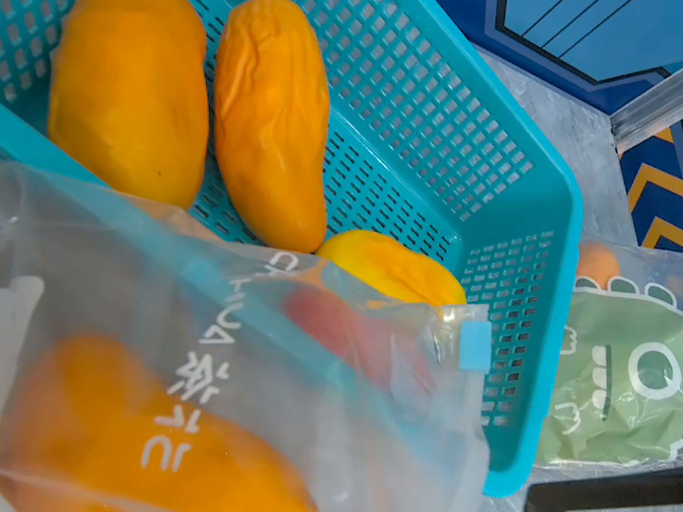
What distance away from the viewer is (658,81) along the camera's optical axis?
703mm

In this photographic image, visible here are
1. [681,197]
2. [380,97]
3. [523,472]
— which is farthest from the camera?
[681,197]

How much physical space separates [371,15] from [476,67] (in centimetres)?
8.0

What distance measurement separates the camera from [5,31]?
0.276 metres

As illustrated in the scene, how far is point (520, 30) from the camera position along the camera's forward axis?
60.7cm

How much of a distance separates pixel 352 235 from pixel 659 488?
23.4 cm

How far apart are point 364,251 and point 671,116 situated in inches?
24.15

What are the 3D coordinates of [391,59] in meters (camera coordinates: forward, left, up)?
(0.395, -0.040, 0.132)

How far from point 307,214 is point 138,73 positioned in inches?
4.33

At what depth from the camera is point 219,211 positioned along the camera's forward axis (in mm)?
351

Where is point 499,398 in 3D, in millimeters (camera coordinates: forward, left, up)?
(316, -103, -88)

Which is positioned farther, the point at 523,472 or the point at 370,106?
the point at 370,106

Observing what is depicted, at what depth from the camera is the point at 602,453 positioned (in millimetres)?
380

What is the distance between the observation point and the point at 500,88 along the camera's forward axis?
1.251 ft

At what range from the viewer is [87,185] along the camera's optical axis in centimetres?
21.3

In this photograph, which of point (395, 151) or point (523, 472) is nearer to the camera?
point (523, 472)

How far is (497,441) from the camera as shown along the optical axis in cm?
29.2

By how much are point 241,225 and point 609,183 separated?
0.534 metres

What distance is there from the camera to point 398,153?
17.15 inches

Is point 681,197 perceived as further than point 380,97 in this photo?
Yes

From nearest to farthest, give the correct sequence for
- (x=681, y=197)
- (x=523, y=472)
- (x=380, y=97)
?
1. (x=523, y=472)
2. (x=380, y=97)
3. (x=681, y=197)

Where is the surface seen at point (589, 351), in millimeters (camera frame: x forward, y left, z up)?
(389, -203, -73)

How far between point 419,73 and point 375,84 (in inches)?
1.37
